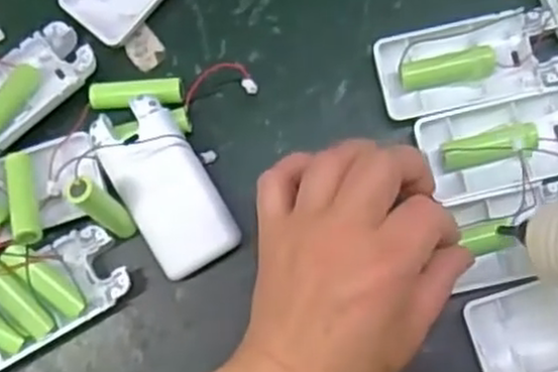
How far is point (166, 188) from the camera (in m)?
0.376
